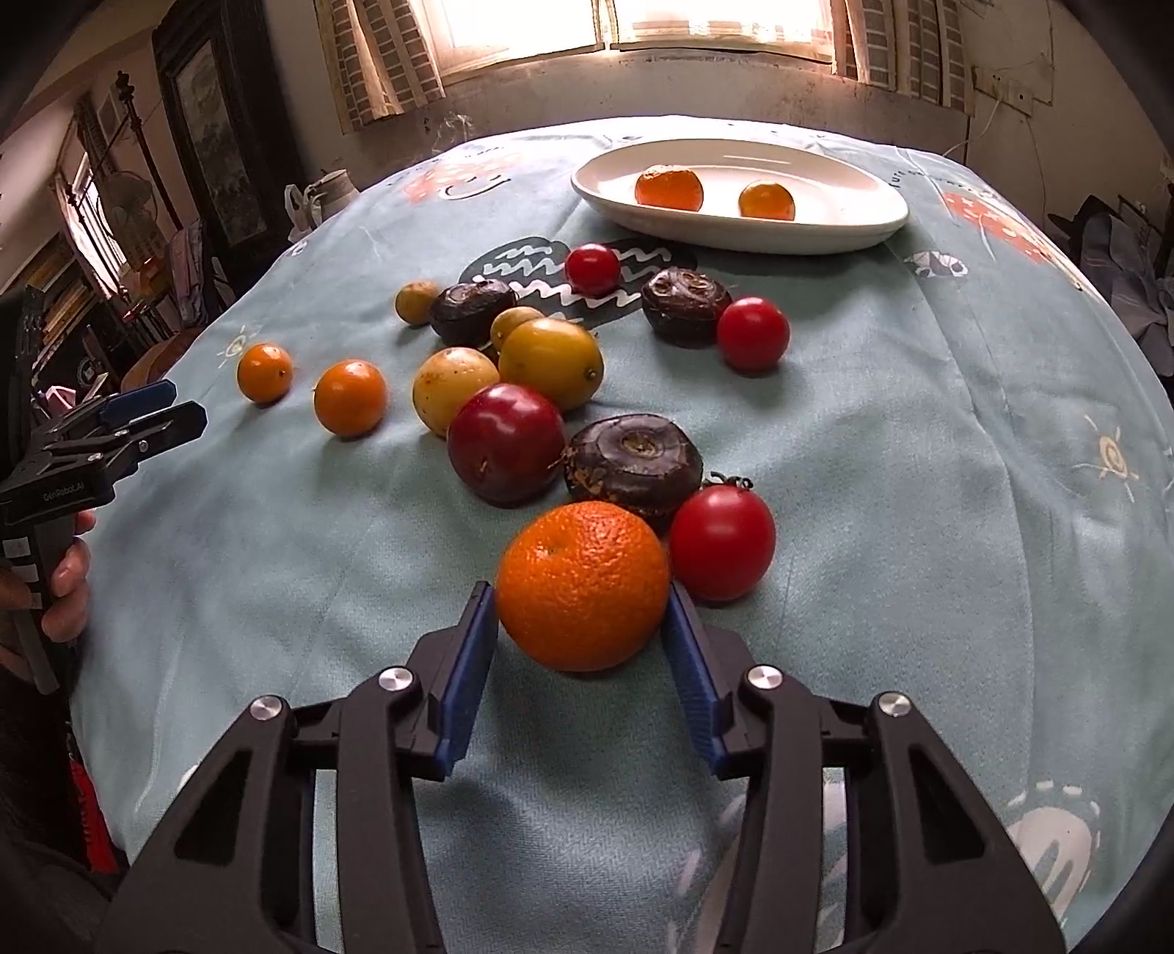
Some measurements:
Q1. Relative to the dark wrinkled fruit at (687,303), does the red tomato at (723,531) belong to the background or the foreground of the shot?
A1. the foreground

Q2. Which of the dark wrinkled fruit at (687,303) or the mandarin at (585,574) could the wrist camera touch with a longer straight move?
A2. the dark wrinkled fruit

